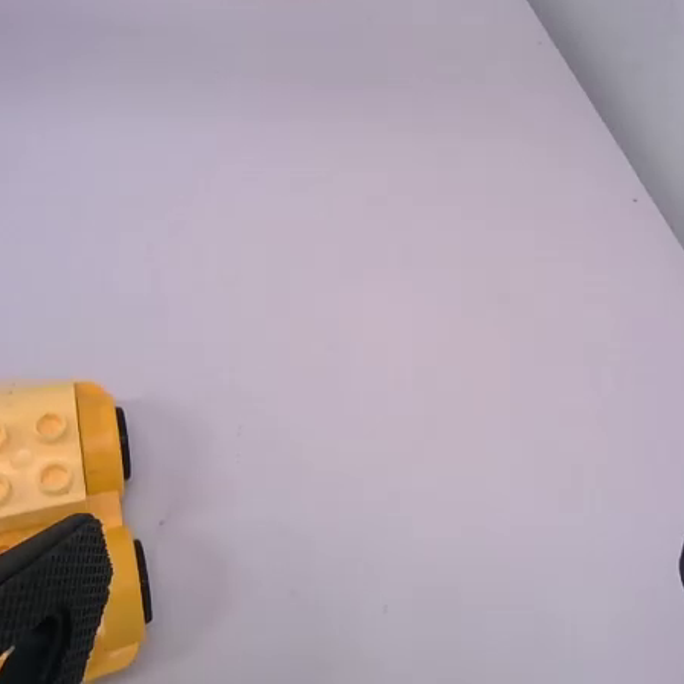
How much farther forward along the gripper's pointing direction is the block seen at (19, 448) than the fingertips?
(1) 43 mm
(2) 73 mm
2

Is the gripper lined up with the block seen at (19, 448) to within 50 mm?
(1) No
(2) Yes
1

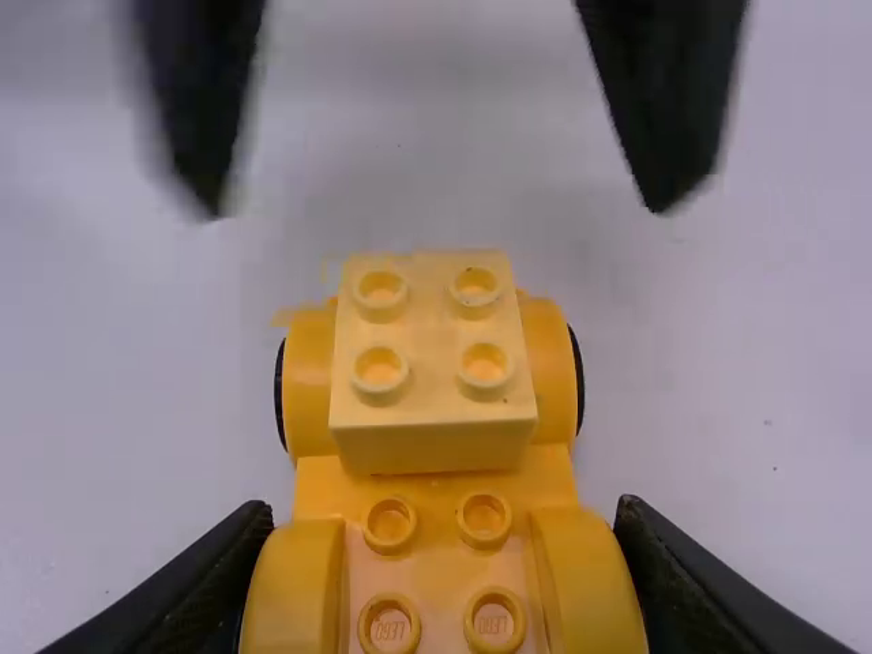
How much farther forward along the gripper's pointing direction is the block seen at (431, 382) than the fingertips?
6 mm

